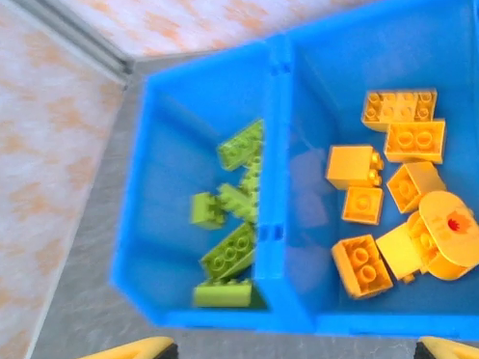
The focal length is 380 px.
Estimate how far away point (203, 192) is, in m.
0.418
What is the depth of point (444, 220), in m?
0.279
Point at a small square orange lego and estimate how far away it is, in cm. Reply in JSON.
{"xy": [363, 201], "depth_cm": 34.1}
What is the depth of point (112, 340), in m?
0.444
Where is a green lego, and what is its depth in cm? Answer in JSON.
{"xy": [235, 151], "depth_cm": 42.1}
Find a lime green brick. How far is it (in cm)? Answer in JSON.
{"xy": [230, 256], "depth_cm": 38.1}
